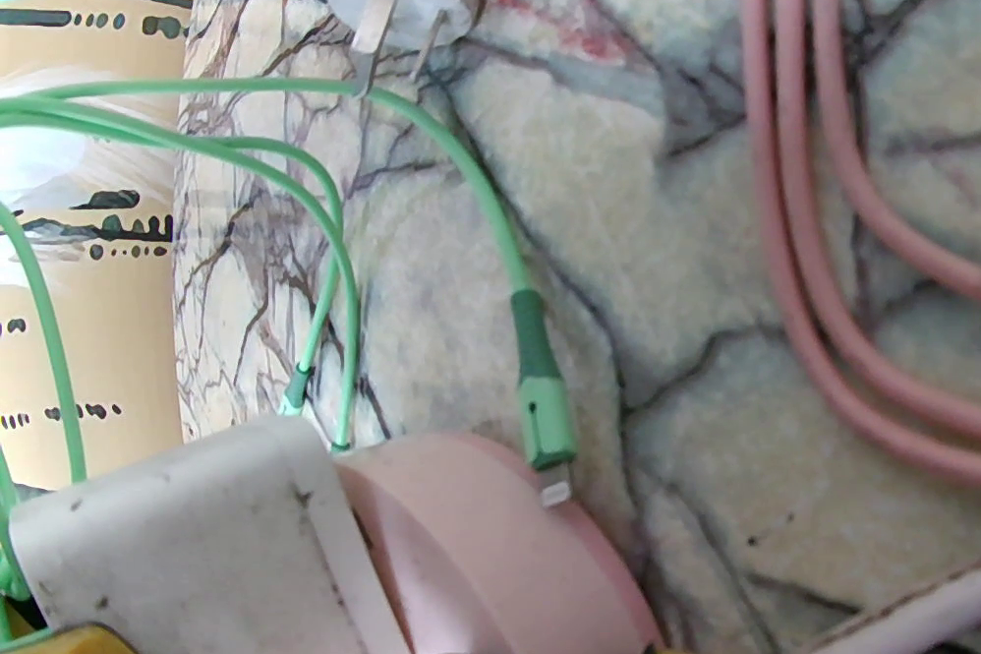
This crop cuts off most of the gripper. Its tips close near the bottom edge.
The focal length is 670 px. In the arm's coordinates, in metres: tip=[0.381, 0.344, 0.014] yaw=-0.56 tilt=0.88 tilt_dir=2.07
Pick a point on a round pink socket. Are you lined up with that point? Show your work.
Round pink socket: pixel (510, 537)
Spot straight below the gripper: (583, 628)
Gap right in the picture ≈ -0.015 m
Gap up in the picture ≈ 0.012 m
Picture right, in the arm's axes = (cos(yaw), sin(yaw)) = (cos(-0.56), sin(-0.56)) = (0.847, -0.531)
Picture up, in the arm's axes = (-sin(yaw), cos(yaw)) = (0.531, 0.847)
Move = gap right × picture right + gap up × picture up = -0.015 × (0.847, -0.531) + 0.012 × (0.531, 0.847) = (-0.006, 0.018) m
Goal = tip + move = (0.381, 0.344) + (-0.006, 0.018) = (0.375, 0.362) m
Length of the move = √((-0.006)² + 0.018²) = 0.019 m
Lined up (within 0.02 m)? 0.019 < 0.02, so yes
